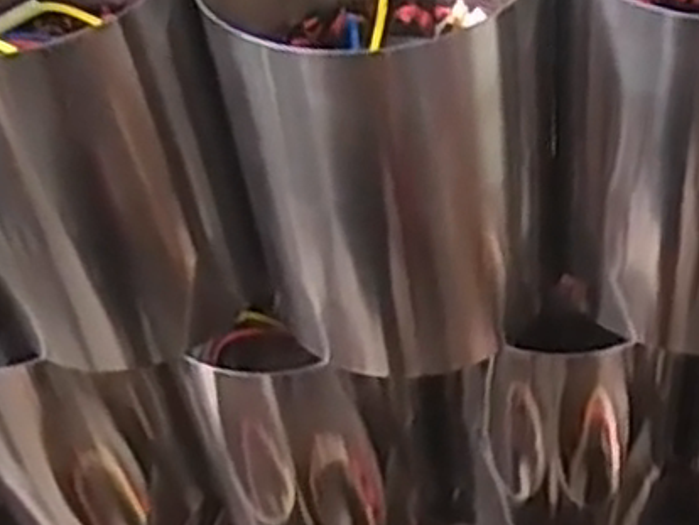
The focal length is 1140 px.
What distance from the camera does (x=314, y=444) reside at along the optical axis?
566 millimetres

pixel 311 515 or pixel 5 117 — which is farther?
pixel 311 515

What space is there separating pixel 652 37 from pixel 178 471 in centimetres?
36.4

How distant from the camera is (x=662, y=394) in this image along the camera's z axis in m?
0.519

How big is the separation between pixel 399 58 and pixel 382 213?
0.074 meters

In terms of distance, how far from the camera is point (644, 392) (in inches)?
20.19

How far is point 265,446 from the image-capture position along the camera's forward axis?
0.561 m

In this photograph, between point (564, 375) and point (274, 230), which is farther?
point (564, 375)

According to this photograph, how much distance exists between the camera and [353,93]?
388mm

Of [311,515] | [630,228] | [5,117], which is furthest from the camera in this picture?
[311,515]

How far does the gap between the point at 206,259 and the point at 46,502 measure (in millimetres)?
189

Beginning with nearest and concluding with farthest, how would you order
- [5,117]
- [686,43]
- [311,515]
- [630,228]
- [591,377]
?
[686,43]
[5,117]
[630,228]
[591,377]
[311,515]

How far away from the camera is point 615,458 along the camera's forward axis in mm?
545

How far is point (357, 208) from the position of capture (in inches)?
16.82

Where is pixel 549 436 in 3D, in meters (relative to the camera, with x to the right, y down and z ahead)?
(0.095, 0.083, 0.537)

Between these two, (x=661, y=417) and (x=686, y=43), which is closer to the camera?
(x=686, y=43)

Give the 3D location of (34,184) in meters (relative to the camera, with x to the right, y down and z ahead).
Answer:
(-0.120, -0.030, 0.443)

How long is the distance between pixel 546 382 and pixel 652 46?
0.623ft

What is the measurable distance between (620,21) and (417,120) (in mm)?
78

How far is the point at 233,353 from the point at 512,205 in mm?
189

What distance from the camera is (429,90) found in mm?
387

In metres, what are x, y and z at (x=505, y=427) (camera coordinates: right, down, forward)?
(0.075, 0.079, 0.544)

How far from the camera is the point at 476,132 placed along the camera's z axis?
40.4 cm
